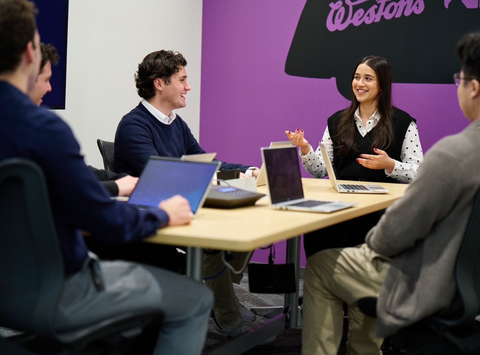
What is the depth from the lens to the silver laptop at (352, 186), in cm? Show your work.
Edge pixels: (318, 143), (388, 193)
True span parallel to the image plane ≈ 42.2 cm
Span in pixels = √((388 - 318)² + (193 - 143)²) = 86 px
Focal length ≈ 570 px
Distance = focal length · true span / span in pixels = 570 · 42.2 / 86 = 279.7 cm
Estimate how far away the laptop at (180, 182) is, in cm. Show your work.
Edge pixels: (127, 201), (220, 162)
True span parallel to the image plane ≈ 33.6 cm
Span in pixels = √((220 - 127)² + (201 - 162)²) = 101 px
Distance = focal length · true span / span in pixels = 570 · 33.6 / 101 = 189.6 cm
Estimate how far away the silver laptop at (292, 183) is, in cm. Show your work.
Edge pixels: (270, 203), (352, 203)
True span parallel to the image plane ≈ 31.2 cm
Span in pixels = 352 - 270 = 82 px
Distance = focal length · true span / span in pixels = 570 · 31.2 / 82 = 216.9 cm
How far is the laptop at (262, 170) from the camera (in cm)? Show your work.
Edge pixels: (291, 141), (257, 186)
True span parallel to the image plane ≈ 28.9 cm
Span in pixels = √((291 - 257)² + (186 - 141)²) = 56 px
Distance = focal length · true span / span in pixels = 570 · 28.9 / 56 = 294.2 cm
